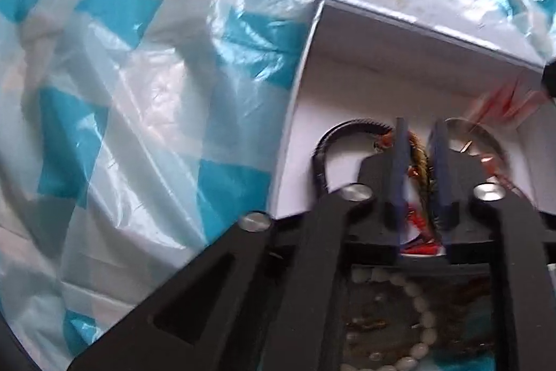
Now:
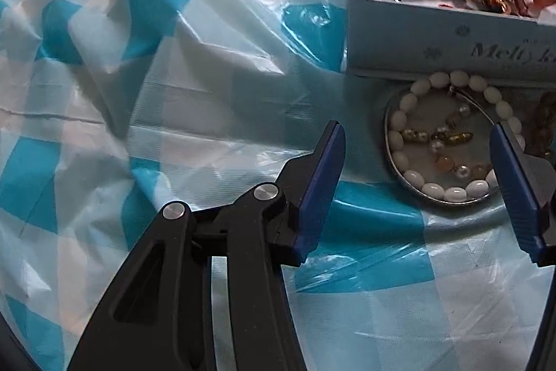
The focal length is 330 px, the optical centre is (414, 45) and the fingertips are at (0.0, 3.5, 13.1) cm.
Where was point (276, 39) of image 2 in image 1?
[187, 223]
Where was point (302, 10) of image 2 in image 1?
[218, 171]
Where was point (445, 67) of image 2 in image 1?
[367, 262]
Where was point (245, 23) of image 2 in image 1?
[154, 195]
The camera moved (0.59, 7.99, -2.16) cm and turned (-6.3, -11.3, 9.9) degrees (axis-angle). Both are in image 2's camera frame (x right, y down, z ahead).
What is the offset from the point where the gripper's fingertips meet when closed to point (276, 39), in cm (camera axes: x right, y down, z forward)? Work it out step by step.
In image 1: (187, 223)
Lens distortion: too large to triangulate
Depth by eye ≈ 14.3 cm
Right of the camera ≈ -6.4 cm
Down from the camera ≈ -0.3 cm
Offset = (right, down, depth) − fingertips = (-6.4, -0.3, 14.3) − (0.0, 3.5, 13.1) = (-6.4, -3.8, 1.2) cm
Is that point where the fingertips would close? no
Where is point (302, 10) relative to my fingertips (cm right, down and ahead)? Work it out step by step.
In image 1: (218, 171)
Lens distortion: too large to triangulate
Depth by eye ≈ 18.0 cm
Right of the camera ≈ -6.4 cm
Down from the camera ≈ -2.0 cm
Offset = (right, down, depth) − fingertips = (-6.4, -2.0, 18.0) − (0.0, 3.5, 13.1) = (-6.4, -5.5, 4.9) cm
Is that point where the fingertips would close? no
